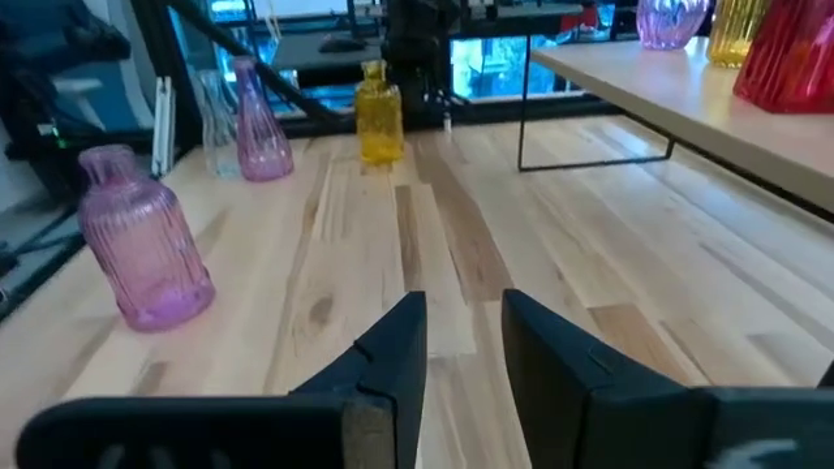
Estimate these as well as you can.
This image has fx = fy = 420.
<question>If an object at the centre and the pink vase at x=137, y=235 were listed from right to left, would the pink vase at x=137, y=235 be listed before or after the centre object?</question>
<answer>after</answer>
<question>Which direction, right or left as seen by the camera, moves the pink vase at x=137, y=235 horizontally farther from the red vase at x=786, y=77?</question>
<answer>left</answer>
